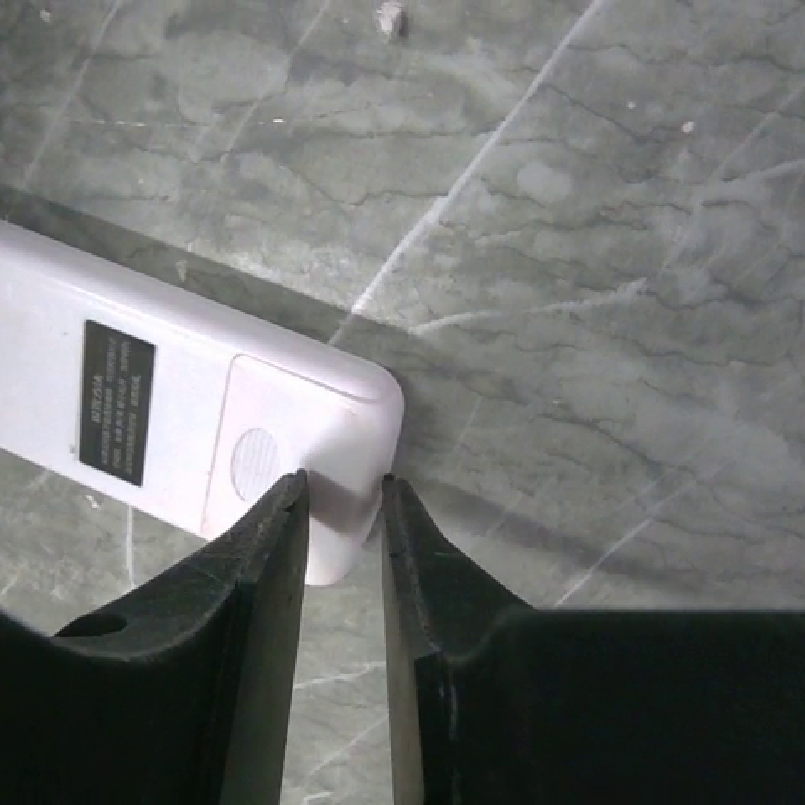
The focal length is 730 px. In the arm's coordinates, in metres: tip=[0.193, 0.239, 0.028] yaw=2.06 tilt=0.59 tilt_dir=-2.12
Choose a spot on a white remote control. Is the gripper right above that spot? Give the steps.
White remote control: at (124, 381)
Spot straight below the gripper: (343, 490)
Gap right in the image: about -0.049 m
Gap up in the image: about 0.018 m
Image right, in the arm's axes = (cos(yaw), sin(yaw)) = (cos(2.06), sin(2.06)) = (-0.470, 0.883)
Image up, in the arm's axes = (-sin(yaw), cos(yaw)) = (-0.883, -0.470)
Move = gap right * image right + gap up * image up = -0.049 * (-0.470, 0.883) + 0.018 * (-0.883, -0.470) = (0.007, -0.052) m
Goal = tip + move = (0.193, 0.239) + (0.007, -0.052) = (0.200, 0.187) m
Length of the move = sqrt(0.007^2 + (-0.052)^2) = 0.052 m
Lined up (within 0.02 m)? 0.052 >= 0.02, so no
